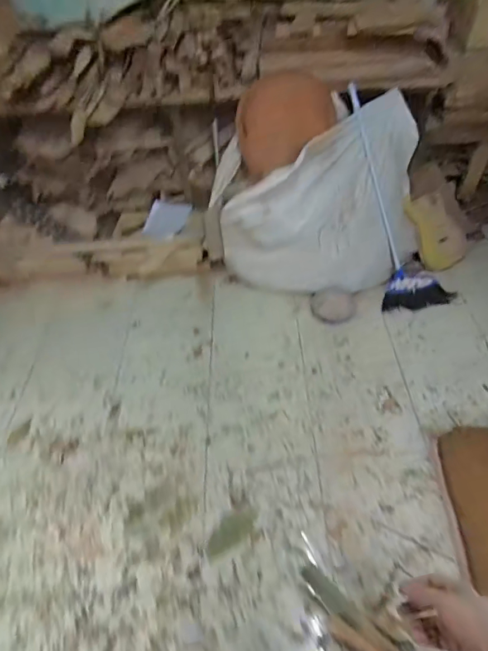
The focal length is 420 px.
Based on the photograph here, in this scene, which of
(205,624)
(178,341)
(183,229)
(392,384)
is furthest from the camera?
(183,229)

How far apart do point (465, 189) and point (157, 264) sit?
1.631 meters

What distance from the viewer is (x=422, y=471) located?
4.777ft

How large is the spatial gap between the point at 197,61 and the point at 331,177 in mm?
732

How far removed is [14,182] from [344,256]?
162.1 cm

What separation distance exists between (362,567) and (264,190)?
1333mm

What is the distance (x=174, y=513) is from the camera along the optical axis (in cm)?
137.1

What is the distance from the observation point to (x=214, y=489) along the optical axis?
4.707ft

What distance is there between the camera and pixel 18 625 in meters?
1.204

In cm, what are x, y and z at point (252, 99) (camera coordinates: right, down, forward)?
(3.4, -89.9, 168.0)

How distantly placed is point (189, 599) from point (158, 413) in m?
0.642

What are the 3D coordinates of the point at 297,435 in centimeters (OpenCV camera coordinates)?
(19.6, 40.0, 153.8)

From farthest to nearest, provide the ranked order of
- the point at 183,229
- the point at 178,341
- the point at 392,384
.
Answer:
1. the point at 183,229
2. the point at 178,341
3. the point at 392,384

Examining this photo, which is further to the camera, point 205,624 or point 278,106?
point 278,106

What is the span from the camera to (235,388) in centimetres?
168.3

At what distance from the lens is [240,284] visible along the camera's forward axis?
2.005 metres

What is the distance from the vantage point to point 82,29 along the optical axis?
1777 mm

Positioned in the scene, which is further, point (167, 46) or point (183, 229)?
point (183, 229)

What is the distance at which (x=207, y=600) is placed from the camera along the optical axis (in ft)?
3.980

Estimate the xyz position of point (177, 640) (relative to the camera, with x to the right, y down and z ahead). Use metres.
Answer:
(-0.183, 0.863, 1.155)

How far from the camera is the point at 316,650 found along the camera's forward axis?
112.4 centimetres

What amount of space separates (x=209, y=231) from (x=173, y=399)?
67.9 centimetres

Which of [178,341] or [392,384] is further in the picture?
[178,341]
